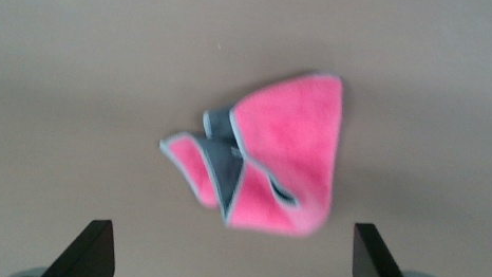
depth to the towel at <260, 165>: 35.8 cm.
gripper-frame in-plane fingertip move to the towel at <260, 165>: Right by 0.9 cm, down by 3.6 cm.
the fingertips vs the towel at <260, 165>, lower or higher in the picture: Lower.
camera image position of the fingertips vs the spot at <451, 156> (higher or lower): Lower.
